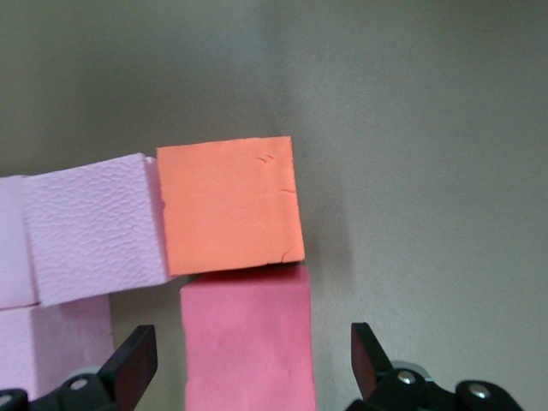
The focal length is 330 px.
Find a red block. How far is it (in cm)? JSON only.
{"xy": [248, 342], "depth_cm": 14.2}
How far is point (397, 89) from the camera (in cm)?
20.8
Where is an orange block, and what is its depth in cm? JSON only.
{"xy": [229, 205], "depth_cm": 15.1}
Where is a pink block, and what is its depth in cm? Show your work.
Pixel: (94, 231)
Edge pixels: (30, 241), (160, 216)
Span in the image = sqrt((160 - 30)**2 + (241 - 216)**2) = 132 px
Real span ~ 6.1 cm
Distance = focal length * real span / span in the image = 330 * 6.1 / 132 = 15.2 cm
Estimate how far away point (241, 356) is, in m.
0.142
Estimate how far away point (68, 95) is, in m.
0.221
